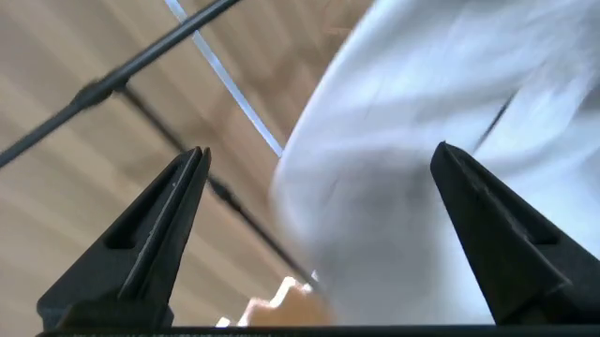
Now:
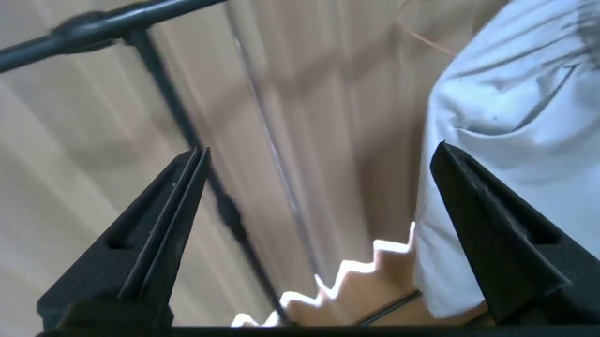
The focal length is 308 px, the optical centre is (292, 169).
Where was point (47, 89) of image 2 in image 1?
[95, 129]
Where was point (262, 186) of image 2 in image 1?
[271, 169]
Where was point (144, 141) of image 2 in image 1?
[168, 151]
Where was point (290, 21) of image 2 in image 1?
[253, 34]
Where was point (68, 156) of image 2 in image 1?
[120, 172]
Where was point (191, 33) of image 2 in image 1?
[180, 64]
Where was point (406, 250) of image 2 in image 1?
hidden
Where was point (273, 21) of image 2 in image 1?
[239, 38]
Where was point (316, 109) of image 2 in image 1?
[298, 96]
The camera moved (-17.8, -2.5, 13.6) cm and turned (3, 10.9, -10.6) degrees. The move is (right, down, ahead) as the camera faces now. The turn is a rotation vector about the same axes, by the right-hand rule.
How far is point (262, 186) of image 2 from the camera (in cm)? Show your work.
Match in image 1: (271, 169)
Lens distortion: small
With the camera's turn undone = (271, 169) rotated by (-3, -10.9, 10.6) degrees = (210, 176)
Disparity in x = 210 - 262 = -52 px
Pixels from centre = 210 - 292 = -82 px
Depth = (focal length * move right - pixels from centre * move ahead) / disparity = (308 * (-17.8) - (-82) * 13.6) / (-52) = (-5482.4 - (-1115.2)) / (-52) = -4367.2 / (-52) = 84.0 cm
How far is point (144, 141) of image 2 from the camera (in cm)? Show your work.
Match in image 1: (168, 151)
Lens distortion: small
With the camera's turn undone = (168, 151) rotated by (-3, -10.9, 10.6) degrees = (99, 136)
Disparity in x = 99 - 144 = -45 px
Pixels from centre = 99 - 292 = -193 px
Depth = (focal length * move right - pixels from centre * move ahead) / disparity = (308 * (-17.8) - (-193) * 13.6) / (-45) = (-5482.4 - (-2624.8)) / (-45) = -2857.6 / (-45) = 63.5 cm
